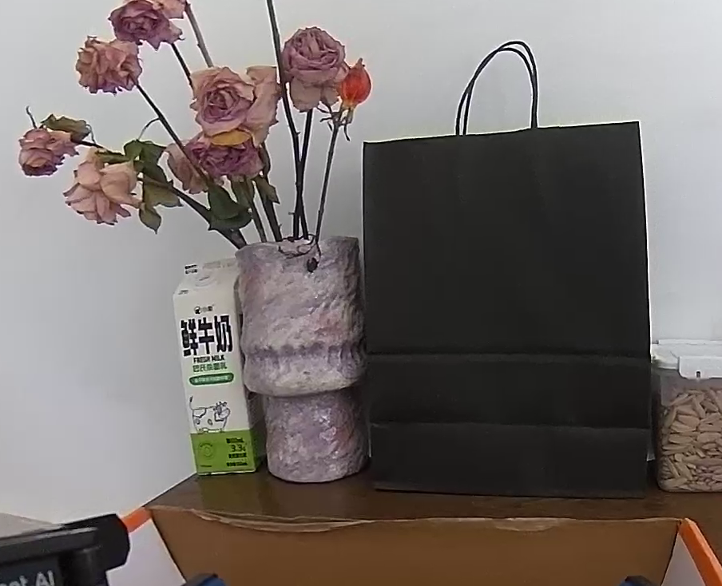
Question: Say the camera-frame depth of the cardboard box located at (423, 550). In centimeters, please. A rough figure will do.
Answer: 30

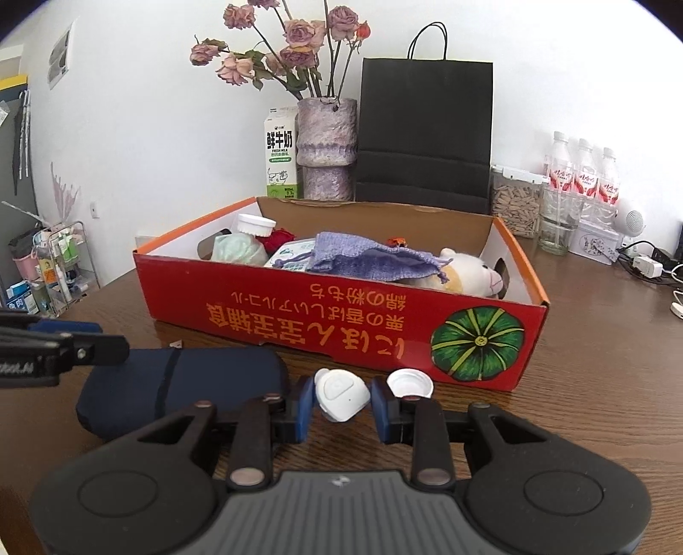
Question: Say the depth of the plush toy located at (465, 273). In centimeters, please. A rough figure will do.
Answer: 25

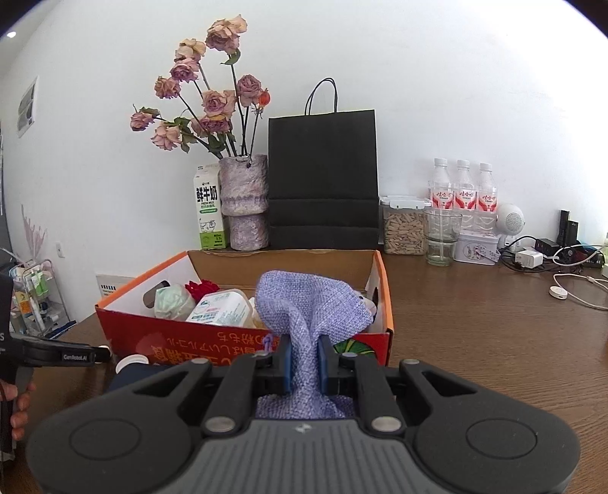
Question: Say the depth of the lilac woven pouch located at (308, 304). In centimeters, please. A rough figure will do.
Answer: 16

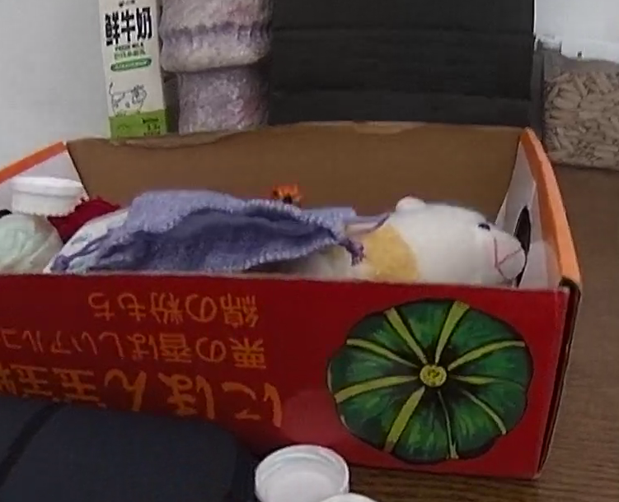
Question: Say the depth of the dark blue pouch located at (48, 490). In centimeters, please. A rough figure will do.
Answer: 15

